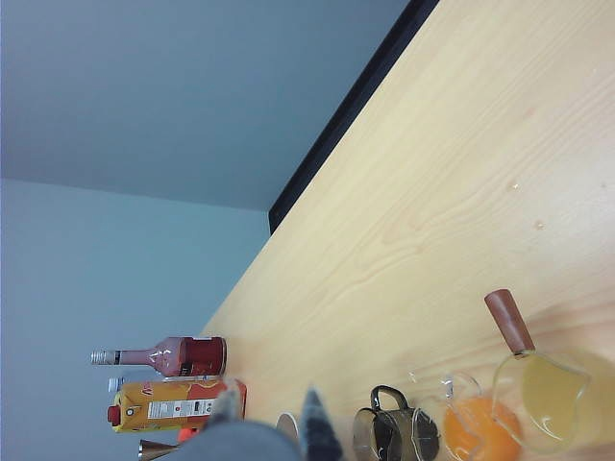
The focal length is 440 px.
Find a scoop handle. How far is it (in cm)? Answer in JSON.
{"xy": [501, 302], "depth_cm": 30.8}
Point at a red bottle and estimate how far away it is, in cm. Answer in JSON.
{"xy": [186, 355], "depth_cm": 99.1}
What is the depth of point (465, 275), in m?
0.397
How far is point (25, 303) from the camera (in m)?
1.978
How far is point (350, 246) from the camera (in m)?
0.583
